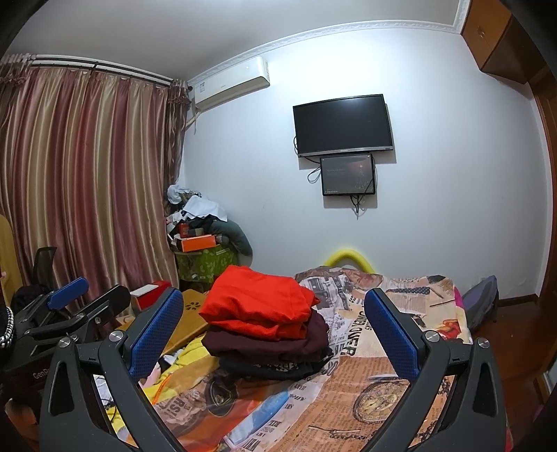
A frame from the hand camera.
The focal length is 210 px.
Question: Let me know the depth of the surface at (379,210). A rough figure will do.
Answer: About 142 centimetres from the camera.

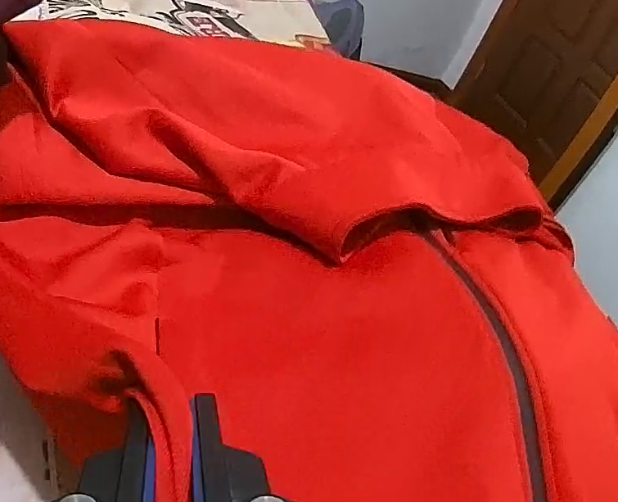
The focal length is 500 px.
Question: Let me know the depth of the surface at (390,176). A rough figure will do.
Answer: About 28 centimetres from the camera.

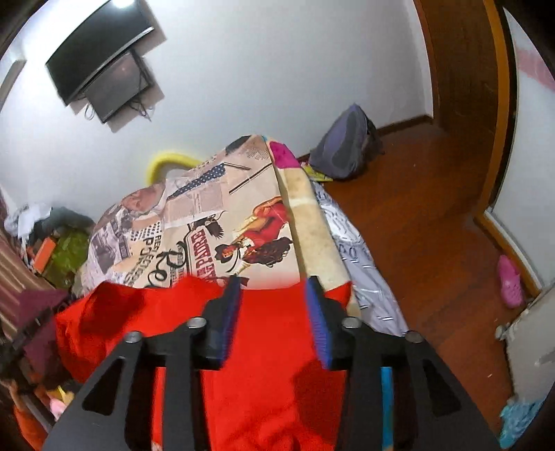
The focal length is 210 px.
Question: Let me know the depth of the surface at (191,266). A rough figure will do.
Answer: About 42 centimetres from the camera.

